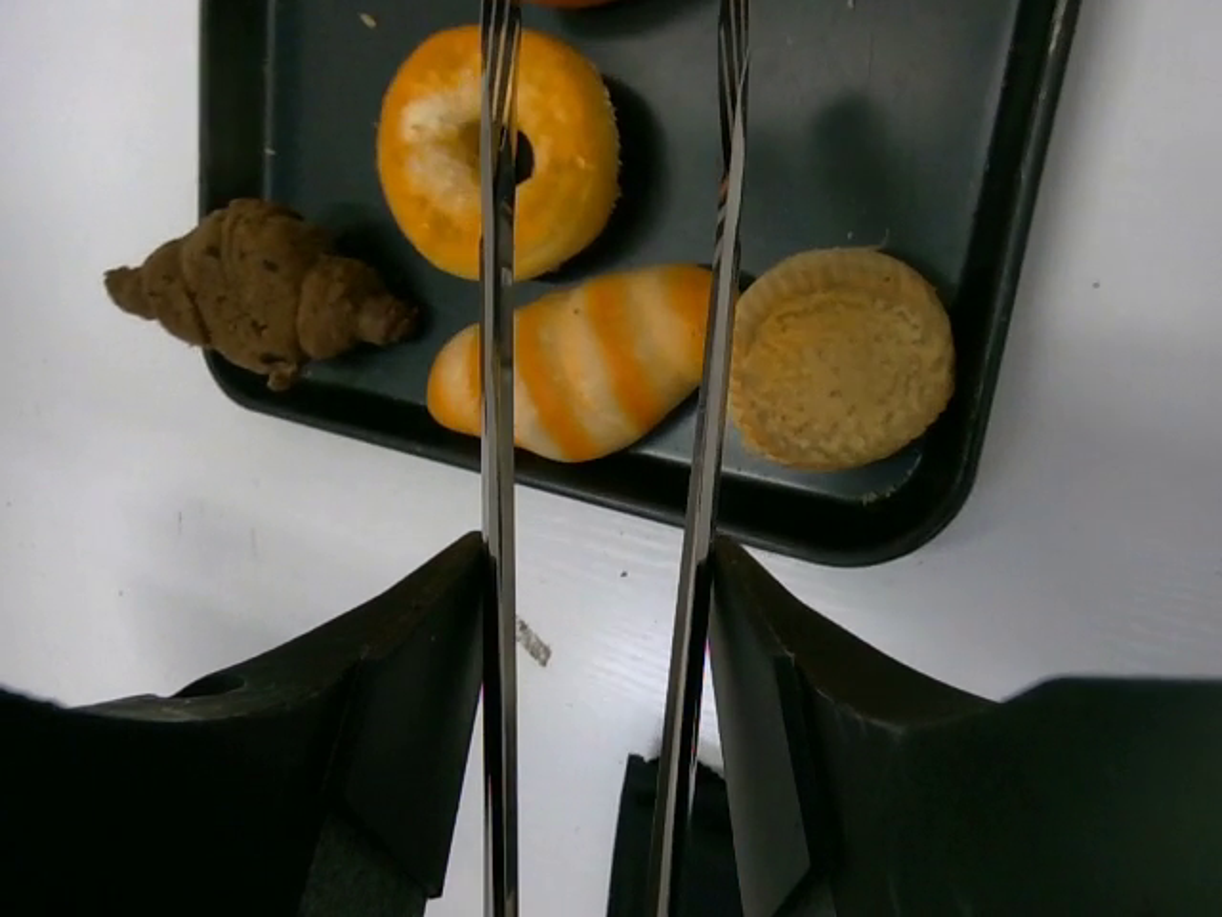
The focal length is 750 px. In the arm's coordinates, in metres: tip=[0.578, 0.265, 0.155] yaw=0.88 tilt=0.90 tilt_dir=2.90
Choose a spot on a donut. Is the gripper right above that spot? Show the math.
Donut: at (566, 153)
Going straight down, the gripper lands at: (782, 482)
Gap right in the picture ~ -0.061 m
Gap up in the picture ~ 0.107 m
Picture right, in the arm's axes = (cos(yaw), sin(yaw)) = (cos(0.88), sin(0.88)) = (0.637, 0.771)
Picture up, in the arm's axes = (-sin(yaw), cos(yaw)) = (-0.771, 0.637)
Move = gap right * picture right + gap up * picture up = -0.061 * (0.637, 0.771) + 0.107 * (-0.771, 0.637) = (-0.121, 0.021) m
Target = tip + move = (0.578, 0.265) + (-0.121, 0.021) = (0.457, 0.286) m
Distance to move = sqrt((-0.121)**2 + 0.021**2) = 0.123 m
Lined up (within 0.02 m)? 0.123 >= 0.02, so no
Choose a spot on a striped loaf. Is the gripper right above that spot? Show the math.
Striped loaf: at (594, 365)
Going straight down, the gripper lands at: (782, 482)
Gap right in the picture ~ -0.052 m
Gap up in the picture ~ 0.039 m
Picture right, in the arm's axes = (cos(yaw), sin(yaw)) = (cos(0.88), sin(0.88)) = (0.637, 0.771)
Picture up, in the arm's axes = (-sin(yaw), cos(yaw)) = (-0.771, 0.637)
Move = gap right * picture right + gap up * picture up = -0.052 * (0.637, 0.771) + 0.039 * (-0.771, 0.637) = (-0.063, -0.015) m
Target = tip + move = (0.578, 0.265) + (-0.063, -0.015) = (0.515, 0.250) m
Distance to move = sqrt((-0.063)**2 + (-0.015)**2) = 0.065 m
Lined up (within 0.02 m)? 0.065 >= 0.02, so no
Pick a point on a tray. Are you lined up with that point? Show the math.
Tray: at (841, 115)
Going straight down, the gripper lands at: (782, 482)
Gap right in the picture ~ 0.018 m
Gap up in the picture ~ 0.116 m
Picture right, in the arm's axes = (cos(yaw), sin(yaw)) = (cos(0.88), sin(0.88)) = (0.637, 0.771)
Picture up, in the arm's axes = (-sin(yaw), cos(yaw)) = (-0.771, 0.637)
Move = gap right * picture right + gap up * picture up = 0.018 * (0.637, 0.771) + 0.116 * (-0.771, 0.637) = (-0.078, 0.088) m
Target = tip + move = (0.578, 0.265) + (-0.078, 0.088) = (0.500, 0.353) m
Distance to move = sqrt((-0.078)**2 + 0.088**2) = 0.118 m
Lined up (within 0.02 m)? 0.118 >= 0.02, so no
